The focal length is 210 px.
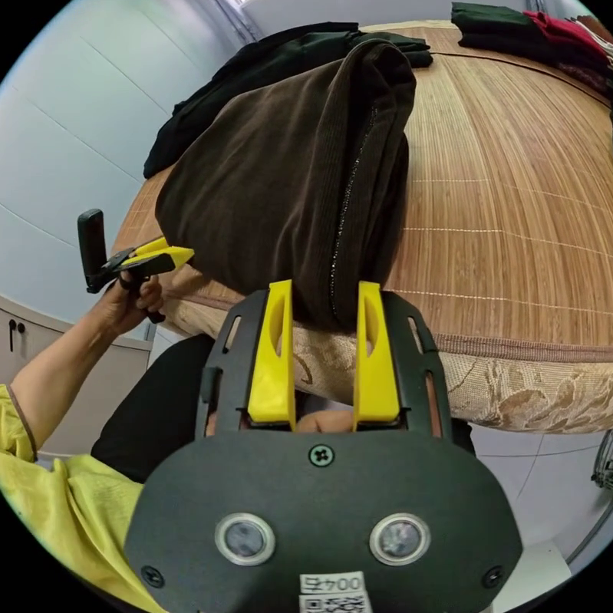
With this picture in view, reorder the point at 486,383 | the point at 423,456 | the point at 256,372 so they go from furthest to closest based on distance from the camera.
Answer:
the point at 486,383, the point at 256,372, the point at 423,456

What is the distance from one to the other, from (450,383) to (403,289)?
0.305ft

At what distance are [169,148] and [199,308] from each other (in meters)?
0.729

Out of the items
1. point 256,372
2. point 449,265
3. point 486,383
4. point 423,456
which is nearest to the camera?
point 423,456

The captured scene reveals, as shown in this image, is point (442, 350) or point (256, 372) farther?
point (442, 350)

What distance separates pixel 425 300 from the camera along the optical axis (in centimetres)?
16.7

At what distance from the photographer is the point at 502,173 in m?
0.147

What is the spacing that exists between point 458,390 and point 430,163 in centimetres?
25.4

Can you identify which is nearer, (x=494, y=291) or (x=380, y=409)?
(x=380, y=409)

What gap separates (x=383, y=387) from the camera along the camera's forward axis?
0.219ft

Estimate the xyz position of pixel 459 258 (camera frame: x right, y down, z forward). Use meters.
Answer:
(0.140, -0.042, 0.159)

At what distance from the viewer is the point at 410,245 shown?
0.186m

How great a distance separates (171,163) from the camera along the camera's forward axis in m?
0.620

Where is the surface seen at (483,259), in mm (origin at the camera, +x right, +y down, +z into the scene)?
(160, -41, 147)

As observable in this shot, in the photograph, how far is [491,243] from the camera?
0.475ft

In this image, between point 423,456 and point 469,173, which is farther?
point 469,173

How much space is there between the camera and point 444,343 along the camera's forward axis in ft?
0.492

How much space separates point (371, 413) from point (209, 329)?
0.937ft

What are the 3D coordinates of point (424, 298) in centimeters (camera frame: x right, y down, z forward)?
(10.3, -0.7, 16.8)

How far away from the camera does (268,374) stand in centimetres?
7.4

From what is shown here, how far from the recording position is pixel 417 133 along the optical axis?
211 millimetres

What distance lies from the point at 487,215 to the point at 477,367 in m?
0.149

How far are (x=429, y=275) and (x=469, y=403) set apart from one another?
0.394 ft
